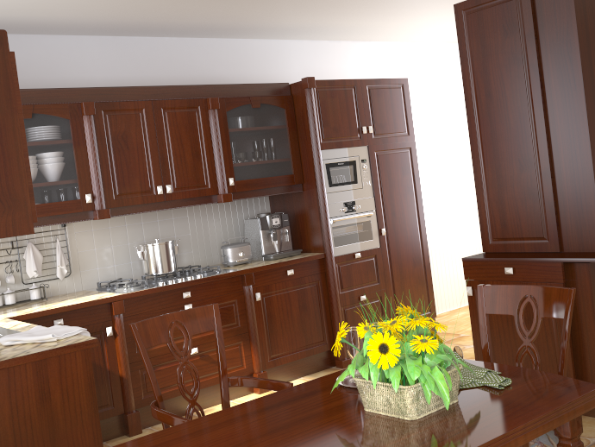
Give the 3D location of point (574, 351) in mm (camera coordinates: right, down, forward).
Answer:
(1378, 636, 3772)

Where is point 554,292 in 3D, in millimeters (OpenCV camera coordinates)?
(731, 195, 2158)

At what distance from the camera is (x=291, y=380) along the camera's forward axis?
518 centimetres

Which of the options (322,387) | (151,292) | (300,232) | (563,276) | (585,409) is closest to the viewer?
(585,409)

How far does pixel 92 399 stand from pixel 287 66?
11.7 feet

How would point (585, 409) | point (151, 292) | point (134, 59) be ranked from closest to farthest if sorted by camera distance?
point (585, 409), point (151, 292), point (134, 59)

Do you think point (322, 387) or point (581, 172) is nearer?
point (322, 387)

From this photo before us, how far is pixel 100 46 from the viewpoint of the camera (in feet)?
16.5

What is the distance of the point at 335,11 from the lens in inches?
203

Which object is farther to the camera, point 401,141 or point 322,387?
point 401,141

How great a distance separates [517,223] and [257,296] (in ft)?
5.84

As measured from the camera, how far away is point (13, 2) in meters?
4.00

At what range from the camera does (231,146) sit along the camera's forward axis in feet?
16.6

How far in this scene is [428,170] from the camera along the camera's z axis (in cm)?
685

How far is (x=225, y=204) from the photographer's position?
5564 millimetres

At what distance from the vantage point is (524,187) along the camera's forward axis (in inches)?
157

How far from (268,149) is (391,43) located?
2.03 metres

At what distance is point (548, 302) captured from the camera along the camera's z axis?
7.12 ft

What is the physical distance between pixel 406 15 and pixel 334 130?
3.38 ft

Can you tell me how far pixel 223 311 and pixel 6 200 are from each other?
2.17m

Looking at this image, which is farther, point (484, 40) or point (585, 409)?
point (484, 40)

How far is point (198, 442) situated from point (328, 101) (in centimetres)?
391

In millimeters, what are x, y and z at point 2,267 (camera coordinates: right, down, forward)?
(-1766, 264, 4620)
